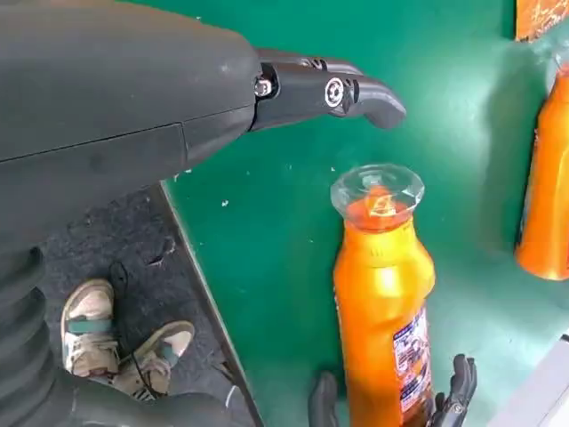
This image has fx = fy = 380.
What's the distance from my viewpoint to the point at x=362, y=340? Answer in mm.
~310 millimetres

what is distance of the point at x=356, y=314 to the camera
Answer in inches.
~11.8 inches

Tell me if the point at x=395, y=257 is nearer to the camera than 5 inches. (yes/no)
No

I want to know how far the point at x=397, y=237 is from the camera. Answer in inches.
~10.9 inches

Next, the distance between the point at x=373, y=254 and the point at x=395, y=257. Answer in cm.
~1.7 centimetres

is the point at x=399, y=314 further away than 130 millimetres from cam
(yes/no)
Yes

